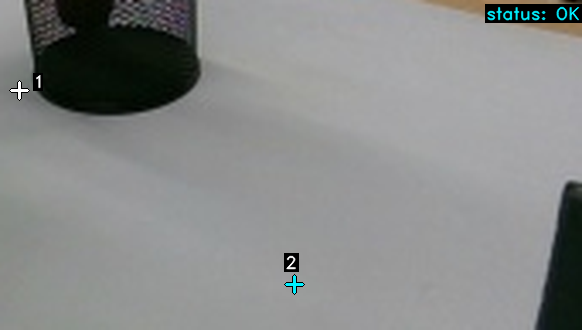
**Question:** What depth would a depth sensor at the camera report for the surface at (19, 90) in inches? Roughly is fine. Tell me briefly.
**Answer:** Along the camera's viewing axis, the surface at (19, 90) is 14 inches out.

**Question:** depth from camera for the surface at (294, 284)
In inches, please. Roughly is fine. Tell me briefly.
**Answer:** The surface at (294, 284) is at a depth of 10 inches.

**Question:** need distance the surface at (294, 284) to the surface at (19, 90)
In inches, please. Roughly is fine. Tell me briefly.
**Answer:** Between the surface at (294, 284) and the surface at (19, 90), the distance is 7 inches.

